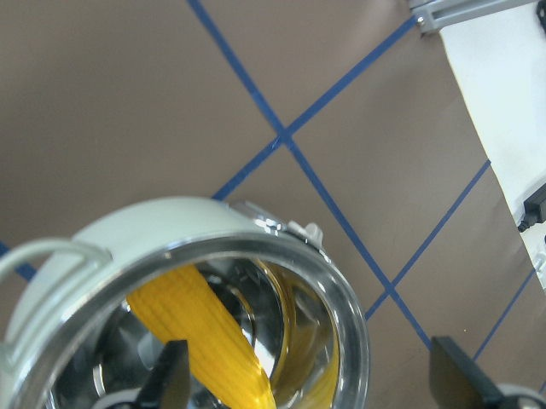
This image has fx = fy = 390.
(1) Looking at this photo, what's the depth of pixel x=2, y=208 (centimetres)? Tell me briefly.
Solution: Pixel x=2, y=208 has a depth from the camera of 28.4 centimeters.
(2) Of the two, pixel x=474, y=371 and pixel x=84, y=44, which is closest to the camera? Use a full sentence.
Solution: Between pixel x=474, y=371 and pixel x=84, y=44, the one more in the foreground is pixel x=474, y=371.
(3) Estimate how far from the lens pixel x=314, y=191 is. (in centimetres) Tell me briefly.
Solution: The depth at pixel x=314, y=191 is 41.3 centimeters.
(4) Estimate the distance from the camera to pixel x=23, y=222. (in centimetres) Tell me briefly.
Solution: In camera coordinates, pixel x=23, y=222 has a depth of 29.2 centimeters.
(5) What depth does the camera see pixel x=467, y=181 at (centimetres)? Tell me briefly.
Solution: Pixel x=467, y=181 lies at roughly 52.9 centimeters from the camera.
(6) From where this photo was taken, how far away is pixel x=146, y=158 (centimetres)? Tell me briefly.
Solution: The camera's distance to pixel x=146, y=158 comes out to 32.6 centimeters.
